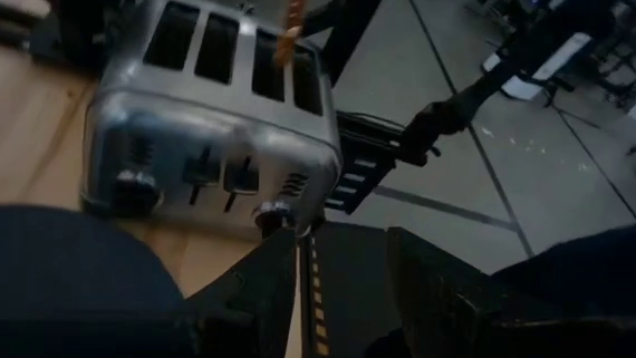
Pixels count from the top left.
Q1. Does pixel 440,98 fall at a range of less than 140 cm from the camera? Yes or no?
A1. no

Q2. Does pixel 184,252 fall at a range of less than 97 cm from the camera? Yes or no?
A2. yes

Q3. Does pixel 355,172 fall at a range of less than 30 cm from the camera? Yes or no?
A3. no

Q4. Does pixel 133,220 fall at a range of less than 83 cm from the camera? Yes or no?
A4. yes

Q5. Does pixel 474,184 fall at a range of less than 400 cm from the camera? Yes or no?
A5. yes

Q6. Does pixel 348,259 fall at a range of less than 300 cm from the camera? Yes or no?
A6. yes

